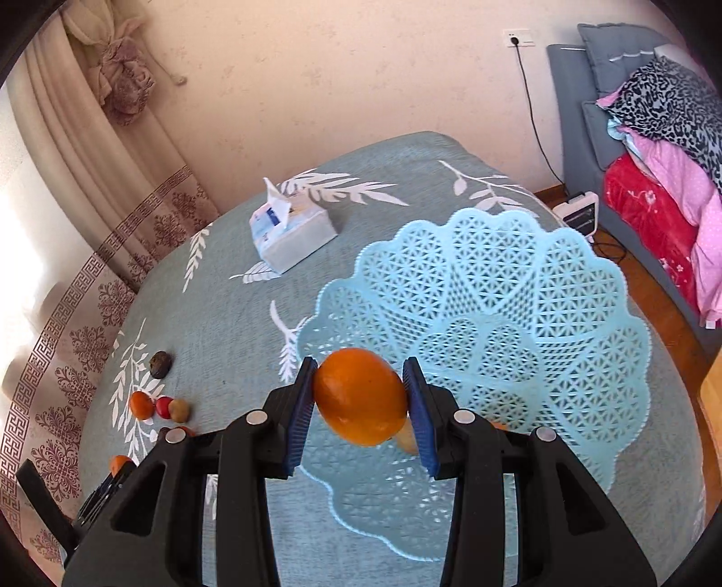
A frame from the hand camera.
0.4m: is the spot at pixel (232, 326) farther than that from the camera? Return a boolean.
False
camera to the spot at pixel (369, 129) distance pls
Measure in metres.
About 0.954m.
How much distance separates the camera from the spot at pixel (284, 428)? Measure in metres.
About 0.075m.
